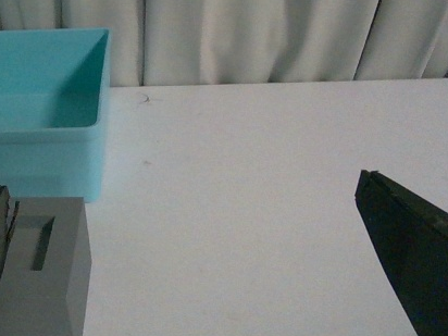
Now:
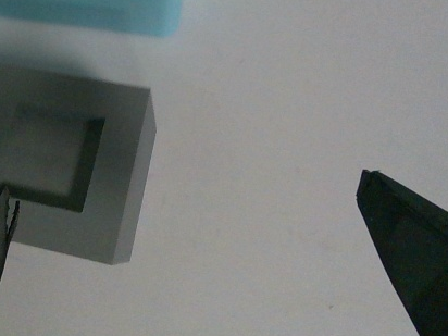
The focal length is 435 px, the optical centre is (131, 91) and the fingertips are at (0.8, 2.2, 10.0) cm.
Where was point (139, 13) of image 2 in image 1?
[71, 177]
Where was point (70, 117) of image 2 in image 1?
[29, 219]
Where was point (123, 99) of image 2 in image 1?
[65, 204]
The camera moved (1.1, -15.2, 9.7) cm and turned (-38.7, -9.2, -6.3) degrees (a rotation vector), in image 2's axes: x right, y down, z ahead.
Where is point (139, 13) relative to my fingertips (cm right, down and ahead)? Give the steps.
Same point in image 1: (71, 177)
Lens distortion: small
Without the rotation = (71, 177) rotated by (38.7, 9.2, 6.3) degrees = (149, -139)
Shift in y = -139 - 13 = -152 px
Pixels from centre = -139 - 91 = -230 px
Depth = (focal length * move down - pixels from centre * move ahead) / shift = (435 * (-15.2) - (-230) * 9.7) / (-152) = (-6612 - (-2231)) / (-152) = -4381 / (-152) = 28.8 cm
Right of the camera = (x - centre x) * depth / focal length = (139 - 131) * 28.8 / 435 = 0.5 cm
Down from the camera = (y - centre y) * depth / focal length = (13 - 91) * 28.8 / 435 = -5.2 cm
From the fingertips = (right, down, depth) - fingertips = (0.5, -5.2, 28.8) - (0.8, 2.2, 10.0) = (-0.3, -7.4, 18.8) cm
Would the fingertips close on that exact spot? no
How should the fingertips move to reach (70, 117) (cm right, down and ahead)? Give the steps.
Same point in image 1: (29, 219)
Lens distortion: small
Without the rotation = (29, 219) rotated by (38.7, 9.2, 6.3) degrees = (104, -96)
Shift in y = -96 - 117 = -213 px
Pixels from centre = -96 - 91 = -187 px
Depth = (focal length * move down - pixels from centre * move ahead) / shift = (435 * (-15.2) - (-187) * 9.7) / (-213) = (-6612 - (-1813.9)) / (-213) = -4798.1 / (-213) = 22.5 cm
Right of the camera = (x - centre x) * depth / focal length = (70 - 131) * 22.5 / 435 = -3.2 cm
Down from the camera = (y - centre y) * depth / focal length = (117 - 91) * 22.5 / 435 = 1.3 cm
From the fingertips = (right, down, depth) - fingertips = (-3.2, 1.3, 22.5) - (0.8, 2.2, 10.0) = (-4.0, -0.9, 12.5) cm
Would the fingertips close on that exact spot? no
